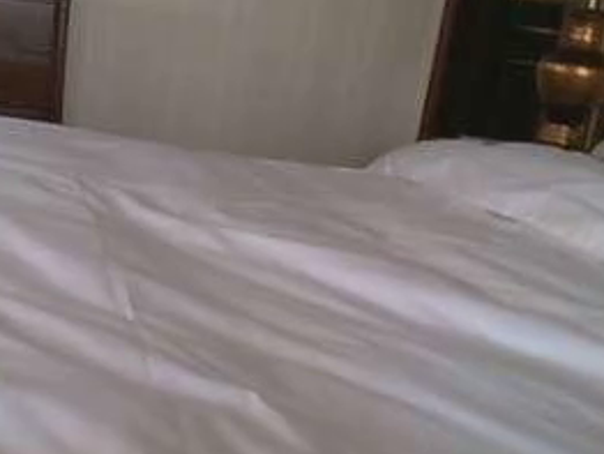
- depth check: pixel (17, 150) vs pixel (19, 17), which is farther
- Pixel (19, 17)
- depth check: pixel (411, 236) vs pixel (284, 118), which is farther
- Pixel (284, 118)
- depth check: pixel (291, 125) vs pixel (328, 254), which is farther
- Pixel (291, 125)
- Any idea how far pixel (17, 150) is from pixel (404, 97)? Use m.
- About 2.79 m
